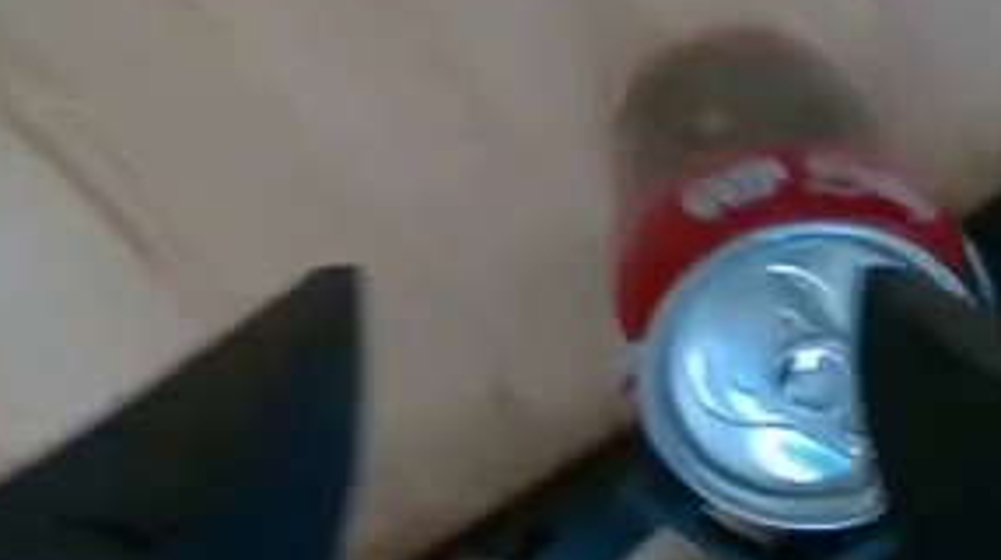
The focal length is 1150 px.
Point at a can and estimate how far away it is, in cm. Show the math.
Position in the image: (768, 208)
Edge pixels: (617, 280), (985, 280)
Apparent size = 985 - 617 = 368 px
Physical size ≈ 6.0 cm
Distance = focal length · physical size / apparent size = 1150 · 6.0 / 368 = 18.8 cm
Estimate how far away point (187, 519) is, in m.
0.06
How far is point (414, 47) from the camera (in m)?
0.30
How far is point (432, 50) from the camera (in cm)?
29.7
